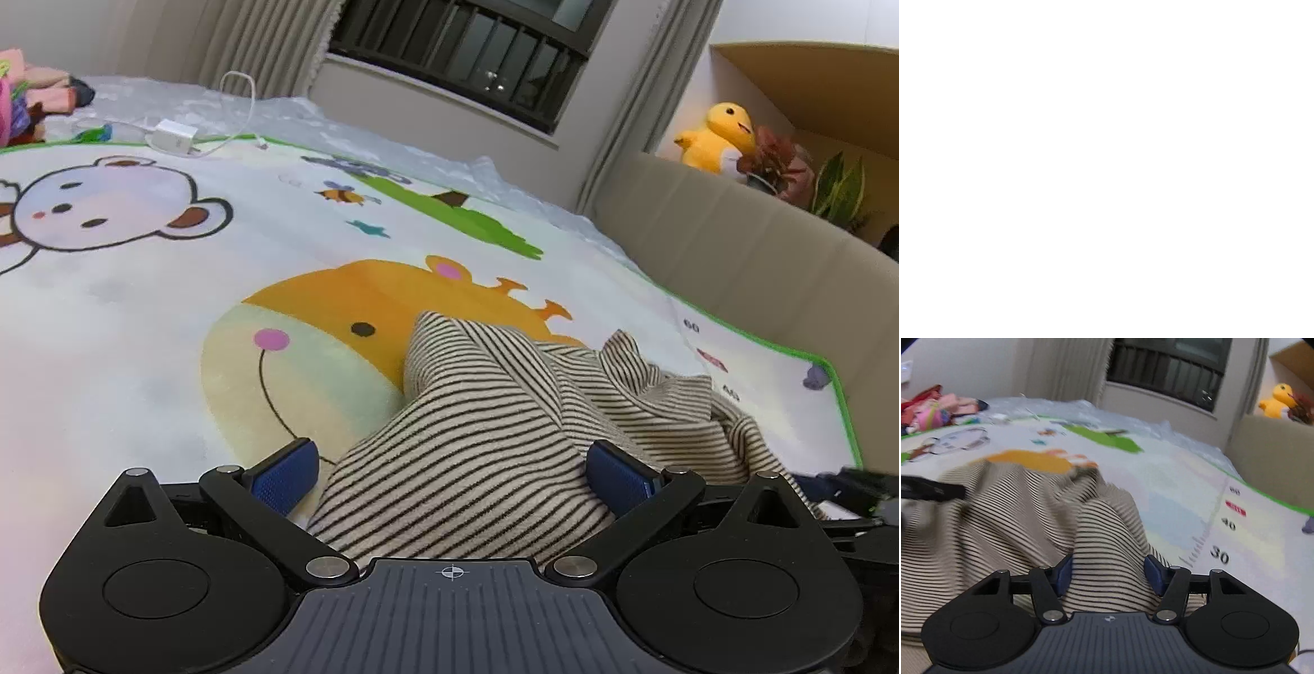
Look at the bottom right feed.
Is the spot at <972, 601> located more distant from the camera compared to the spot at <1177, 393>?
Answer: nope
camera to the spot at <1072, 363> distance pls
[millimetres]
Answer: 1697 mm
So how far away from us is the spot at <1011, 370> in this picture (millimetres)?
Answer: 1277 mm
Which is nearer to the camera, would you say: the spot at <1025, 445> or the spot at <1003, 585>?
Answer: the spot at <1003, 585>
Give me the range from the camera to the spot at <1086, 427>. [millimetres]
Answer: 612 mm
